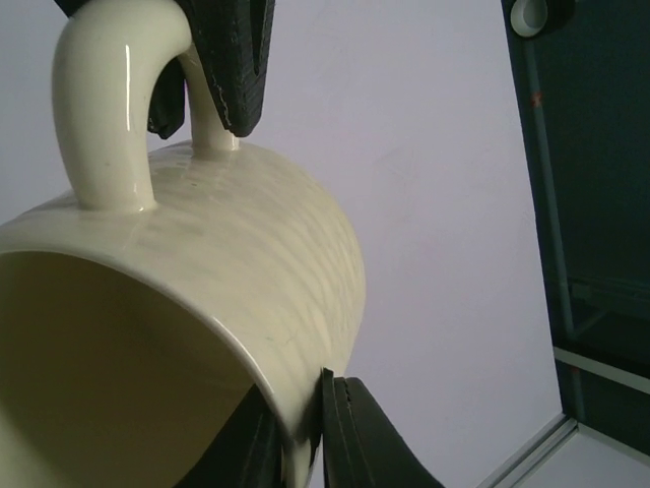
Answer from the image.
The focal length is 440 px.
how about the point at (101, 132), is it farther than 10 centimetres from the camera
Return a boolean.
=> False
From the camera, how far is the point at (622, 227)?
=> About 105.7 centimetres.
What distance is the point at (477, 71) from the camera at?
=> About 60.7 centimetres.
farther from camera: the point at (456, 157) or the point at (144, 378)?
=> The point at (456, 157).
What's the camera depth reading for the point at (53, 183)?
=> About 37.4 centimetres.
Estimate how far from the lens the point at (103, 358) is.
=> About 13.6 centimetres.
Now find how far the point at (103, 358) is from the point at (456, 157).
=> About 55.2 centimetres.
